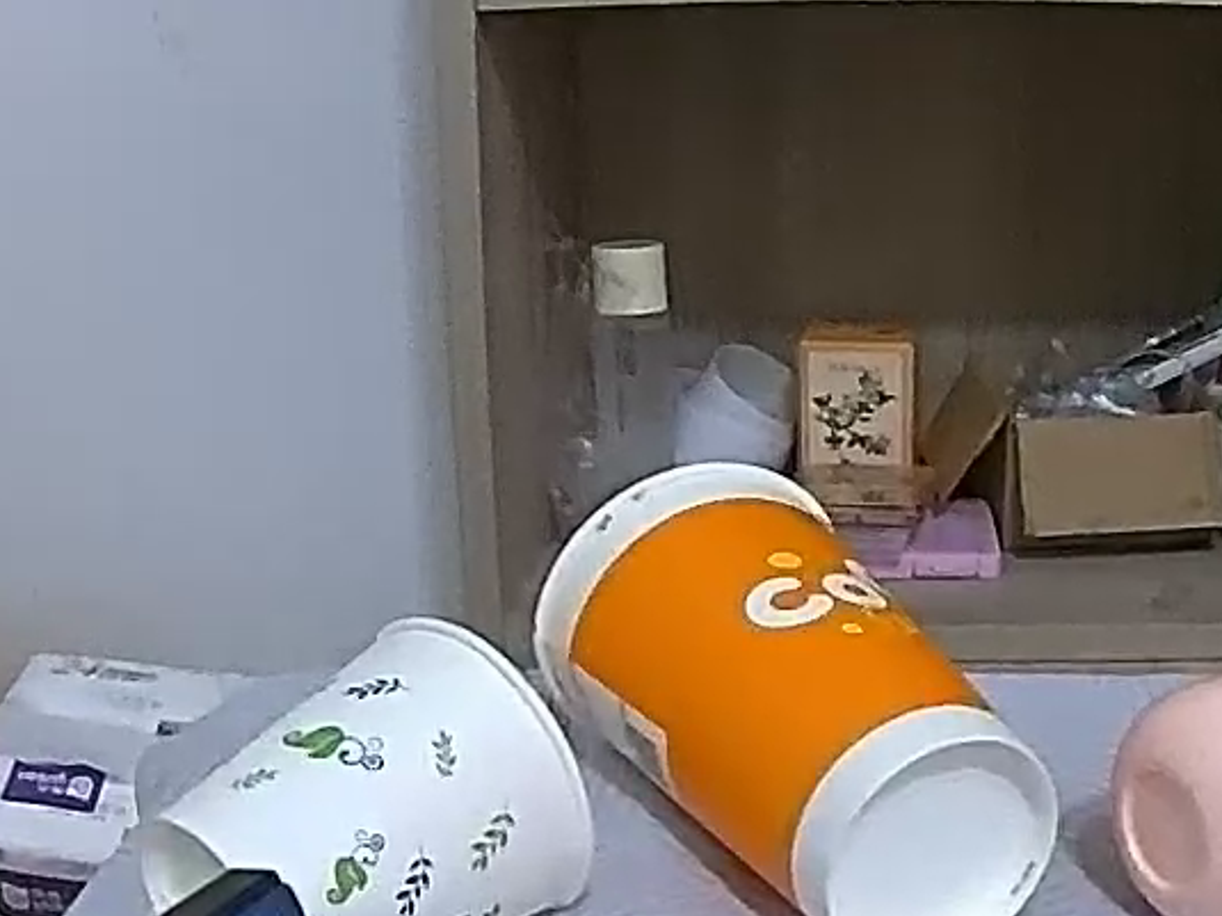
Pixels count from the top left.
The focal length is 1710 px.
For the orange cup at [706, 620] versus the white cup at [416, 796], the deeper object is the orange cup.
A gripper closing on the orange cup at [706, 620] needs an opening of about 2.6 in.
